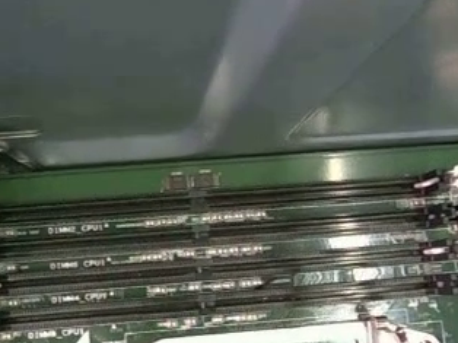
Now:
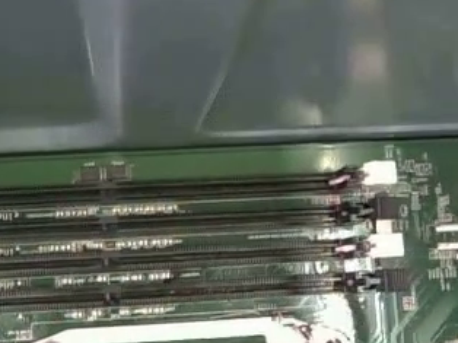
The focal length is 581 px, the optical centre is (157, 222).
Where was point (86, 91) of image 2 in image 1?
[199, 99]
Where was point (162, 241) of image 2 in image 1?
[253, 248]
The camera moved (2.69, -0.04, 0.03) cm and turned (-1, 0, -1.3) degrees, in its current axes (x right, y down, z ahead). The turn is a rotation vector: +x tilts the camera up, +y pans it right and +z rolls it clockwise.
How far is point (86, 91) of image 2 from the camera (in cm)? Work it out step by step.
Match in image 1: (199, 99)
Lens distortion: small
Without the rotation = (199, 99) rotated by (1, 0, 1.3) degrees = (202, 89)
Shift in x = 202 − 86 = 116 px
Pixels from centre = 202 − 157 = 45 px
Depth = (focal length × move right − pixels from centre × move ahead) ÷ shift = (581 × 2.69 − 45 × 0.03) ÷ 116 = (1562.89 − 1.35) ÷ 116 = 1561.54 ÷ 116 = 13.5 cm
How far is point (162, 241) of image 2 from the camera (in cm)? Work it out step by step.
Match in image 1: (253, 248)
Lens distortion: small
Without the rotation = (253, 248) rotated by (1, 0, 1.3) degrees = (252, 240)
Shift in x = 252 − 162 = 90 px
Pixels from centre = 252 − 157 = 95 px
Depth = (focal length × move right − pixels from centre × move ahead) ÷ shift = (581 × 2.69 − 95 × 0.03) ÷ 90 = (1562.89 − 2.85) ÷ 90 = 1560.04 ÷ 90 = 17.3 cm
